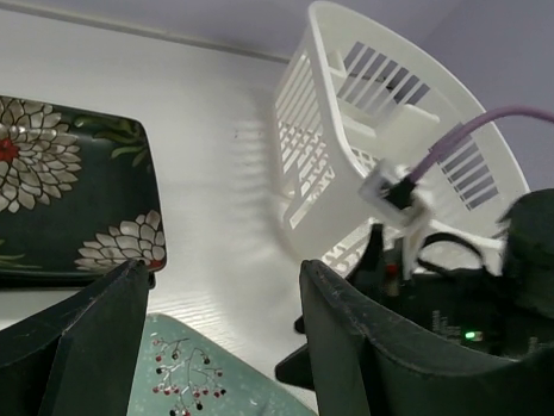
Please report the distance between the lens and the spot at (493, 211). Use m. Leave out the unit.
0.727
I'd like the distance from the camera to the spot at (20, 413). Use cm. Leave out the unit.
6.3
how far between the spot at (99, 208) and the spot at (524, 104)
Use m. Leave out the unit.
0.752
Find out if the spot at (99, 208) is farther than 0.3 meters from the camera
yes
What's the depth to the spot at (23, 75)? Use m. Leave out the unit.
0.509
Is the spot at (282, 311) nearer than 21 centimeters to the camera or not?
no
